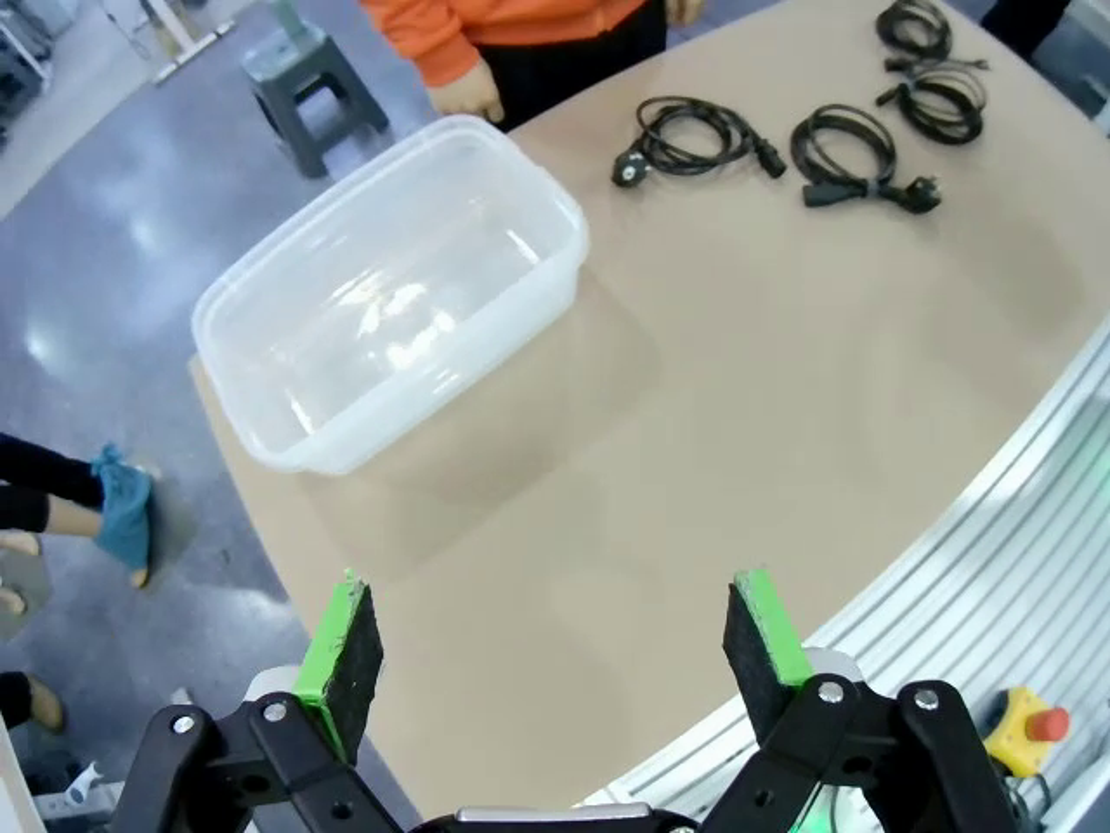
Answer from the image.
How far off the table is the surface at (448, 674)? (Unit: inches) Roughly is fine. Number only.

0

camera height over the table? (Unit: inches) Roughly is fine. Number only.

20

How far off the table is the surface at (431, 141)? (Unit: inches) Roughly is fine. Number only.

4

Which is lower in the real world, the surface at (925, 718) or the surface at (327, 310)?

surface at (327, 310)

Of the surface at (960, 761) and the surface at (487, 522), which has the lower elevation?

surface at (487, 522)

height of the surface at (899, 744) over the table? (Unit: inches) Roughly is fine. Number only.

16

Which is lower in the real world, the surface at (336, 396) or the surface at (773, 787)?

surface at (336, 396)

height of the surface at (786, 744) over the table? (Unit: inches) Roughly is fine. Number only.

17

